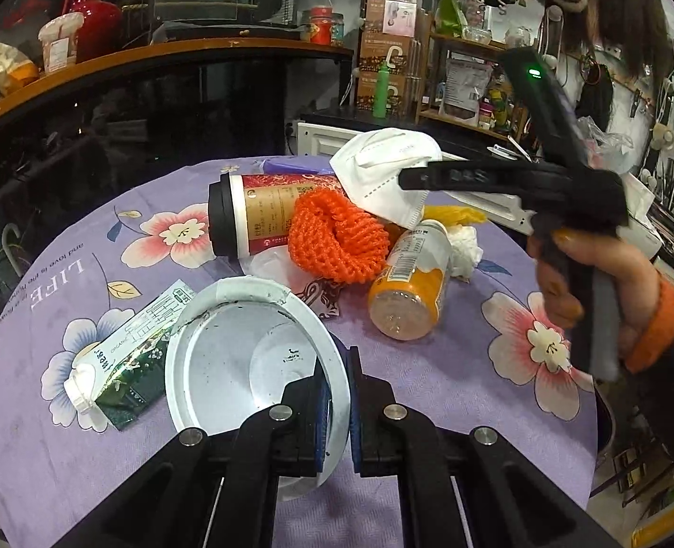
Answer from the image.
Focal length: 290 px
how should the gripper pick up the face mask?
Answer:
Pinch a fabric edge lightly.
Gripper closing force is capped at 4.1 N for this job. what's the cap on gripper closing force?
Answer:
The closing force is capped at 4.1 N.
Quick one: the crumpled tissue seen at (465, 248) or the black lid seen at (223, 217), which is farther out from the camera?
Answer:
crumpled tissue
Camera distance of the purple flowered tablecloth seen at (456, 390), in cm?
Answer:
20.3
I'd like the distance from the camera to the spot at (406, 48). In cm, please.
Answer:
77.0
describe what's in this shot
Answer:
A gripper holds a white round container over a flowered table with a carton, a cup, a bottle, a face mask and orange foam netting, while a hand on the right holds a black device.
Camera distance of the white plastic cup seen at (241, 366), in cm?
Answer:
12.1
